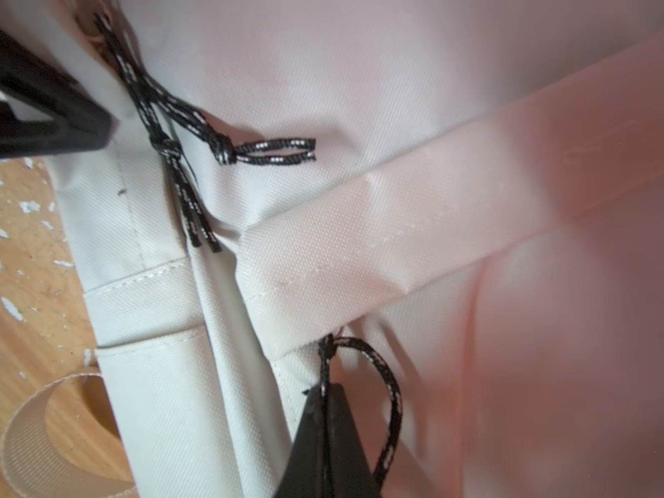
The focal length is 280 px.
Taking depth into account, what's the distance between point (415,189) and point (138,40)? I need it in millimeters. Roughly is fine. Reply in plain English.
The straight-line distance between point (415,189) and point (138,40) is 113 mm.
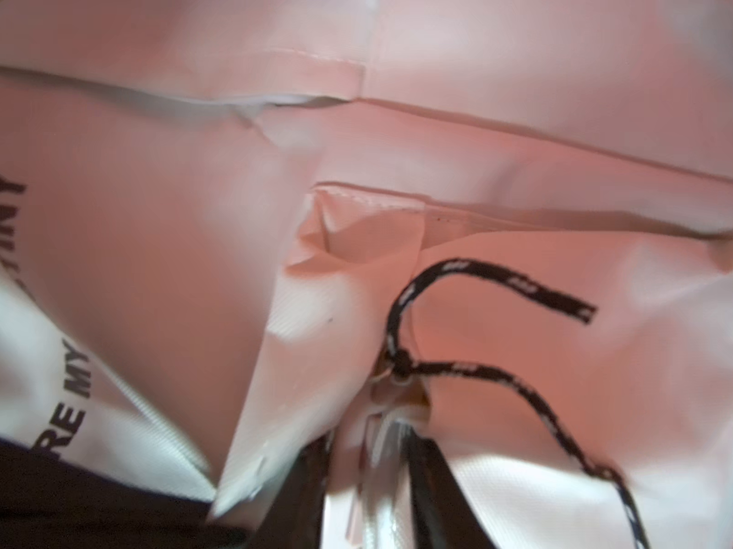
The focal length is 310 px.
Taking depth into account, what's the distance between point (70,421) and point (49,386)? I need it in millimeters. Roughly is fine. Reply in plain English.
The straight-line distance between point (70,421) and point (49,386) is 13 mm.
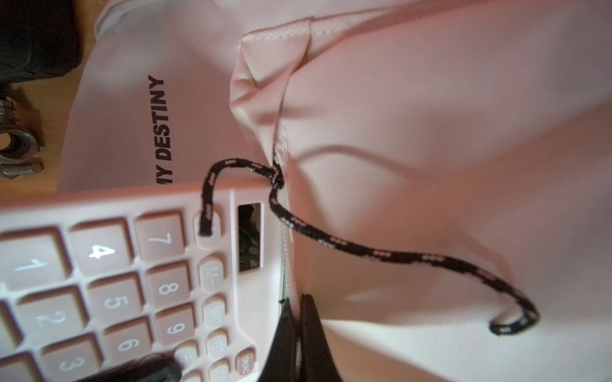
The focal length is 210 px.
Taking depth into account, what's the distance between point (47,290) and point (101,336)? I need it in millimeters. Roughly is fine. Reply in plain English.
The straight-line distance between point (47,290) and point (101,336) is 26 mm.
